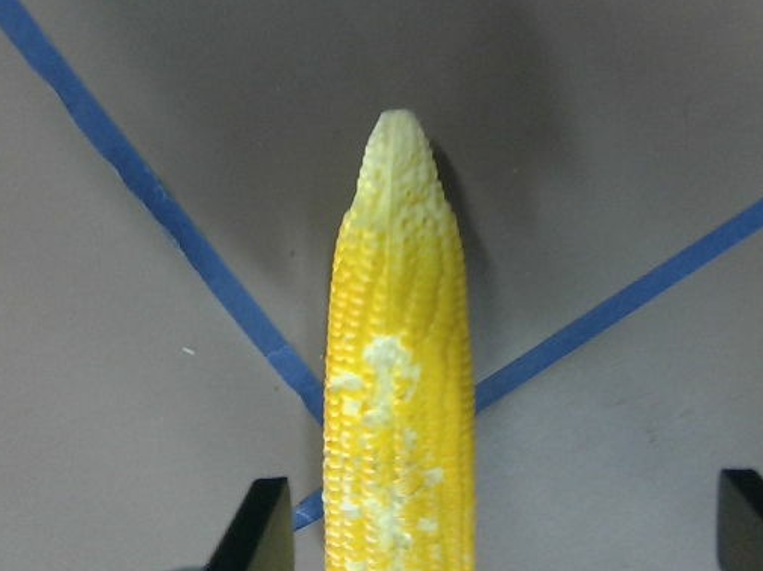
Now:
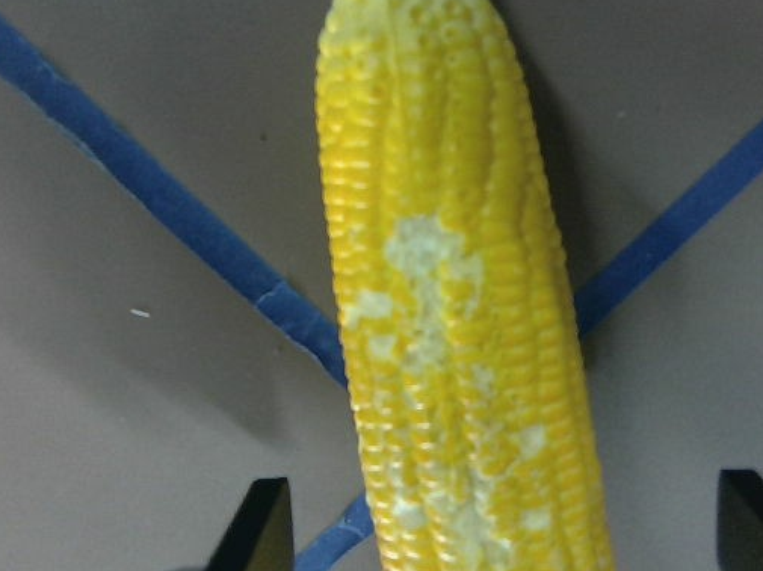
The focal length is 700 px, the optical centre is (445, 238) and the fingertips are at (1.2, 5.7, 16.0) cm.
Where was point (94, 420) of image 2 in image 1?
[145, 416]
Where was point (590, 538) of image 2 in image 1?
[460, 541]
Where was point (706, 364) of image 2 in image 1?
[558, 441]
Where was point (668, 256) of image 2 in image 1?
[544, 368]
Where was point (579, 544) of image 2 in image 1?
[452, 544]
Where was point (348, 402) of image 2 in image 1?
[321, 433]
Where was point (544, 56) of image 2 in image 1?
[483, 232]
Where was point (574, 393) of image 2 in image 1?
[462, 454]
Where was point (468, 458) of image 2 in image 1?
[393, 482]
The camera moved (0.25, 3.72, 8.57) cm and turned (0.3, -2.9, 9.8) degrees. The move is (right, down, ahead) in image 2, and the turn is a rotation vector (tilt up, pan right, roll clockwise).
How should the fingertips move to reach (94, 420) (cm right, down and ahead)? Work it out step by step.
In image 1: (145, 416)
Lens distortion: small
With the camera's turn undone = (145, 416) rotated by (-0.3, 2.9, -9.8) degrees = (220, 461)
Disparity in x = 220 - 94 = 126 px
Pixels from centre = 220 - 445 = -225 px
Depth = (focal length * move right - pixels from centre * move ahead) / disparity = (700 * 0.25 - (-225) * 8.57) / 126 = (175 - (-1928.25)) / 126 = 2103.25 / 126 = 16.7 cm
Right of the camera = (x - centre x) * depth / focal length = (94 - 445) * 16.7 / 700 = -8.4 cm
Down from the camera = (y - centre y) * depth / focal length = (420 - 238) * 16.7 / 700 = 4.3 cm
From the fingertips = (right, down, depth) - fingertips = (-8.4, 4.3, 16.7) - (1.2, 5.7, 16.0) = (-9.6, -1.4, 0.7) cm
Would closing now pinch that exact spot? no
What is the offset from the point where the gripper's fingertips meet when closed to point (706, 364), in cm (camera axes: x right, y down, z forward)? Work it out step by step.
In image 1: (558, 441)
Lens distortion: small
With the camera's turn undone = (558, 441) rotated by (-0.3, 2.9, -9.8) degrees = (628, 422)
Disparity in x = 628 - 706 = -78 px
Pixels from centre = 628 - 445 = 183 px
Depth = (focal length * move right - pixels from centre * move ahead) / disparity = (700 * 0.25 - 183 * 8.57) / (-78) = (175 - 1568.31) / (-78) = -1393.31 / (-78) = 17.9 cm
Right of the camera = (x - centre x) * depth / focal length = (706 - 445) * 17.9 / 700 = 6.7 cm
Down from the camera = (y - centre y) * depth / focal length = (364 - 238) * 17.9 / 700 = 3.2 cm
From the fingertips = (right, down, depth) - fingertips = (6.7, 3.2, 17.9) - (1.2, 5.7, 16.0) = (5.5, -2.5, 1.9) cm
Would closing now pinch that exact spot? no
